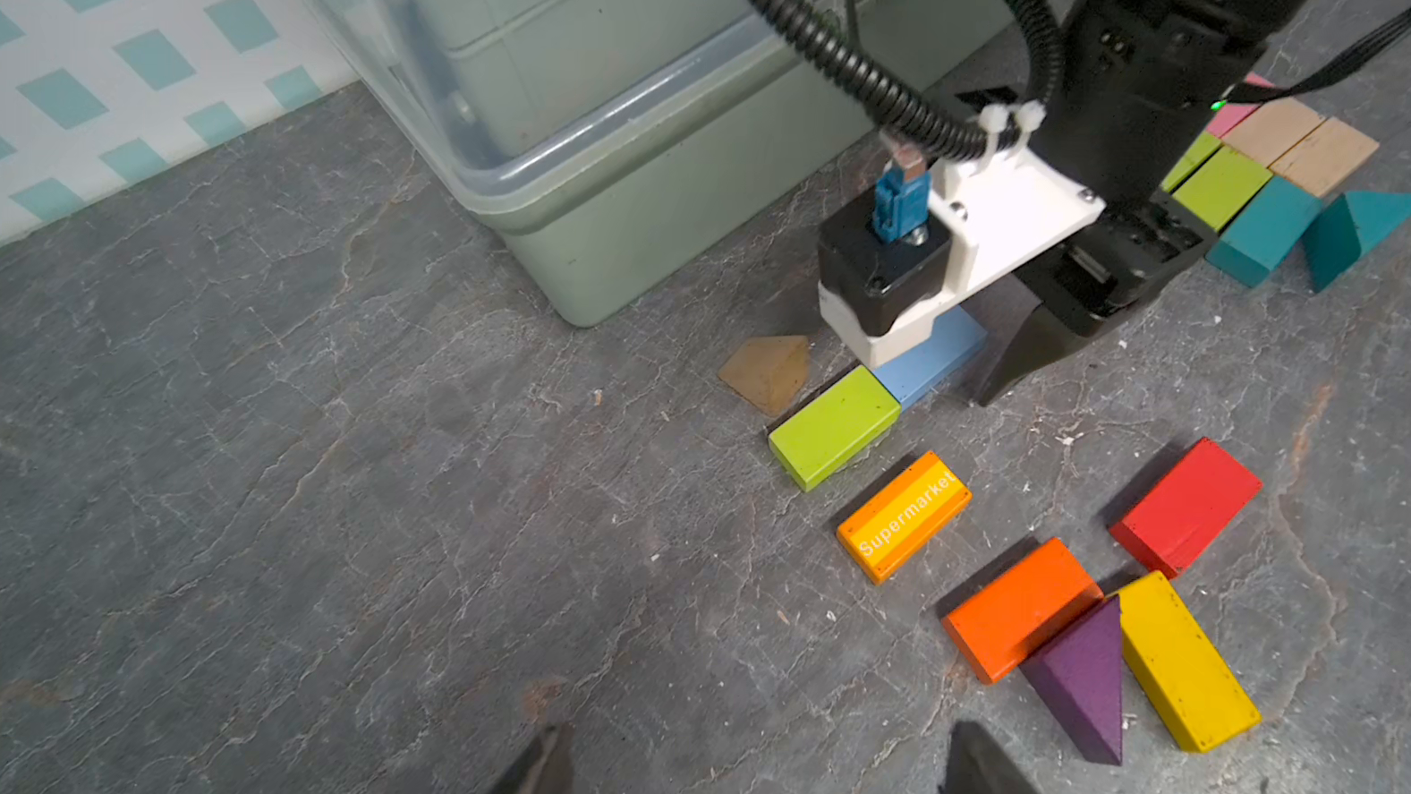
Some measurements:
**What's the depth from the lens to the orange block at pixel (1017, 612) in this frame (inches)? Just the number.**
10

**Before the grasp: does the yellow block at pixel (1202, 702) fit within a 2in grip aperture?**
Yes

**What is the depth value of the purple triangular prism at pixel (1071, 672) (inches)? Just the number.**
9

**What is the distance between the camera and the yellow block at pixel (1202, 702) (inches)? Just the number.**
9

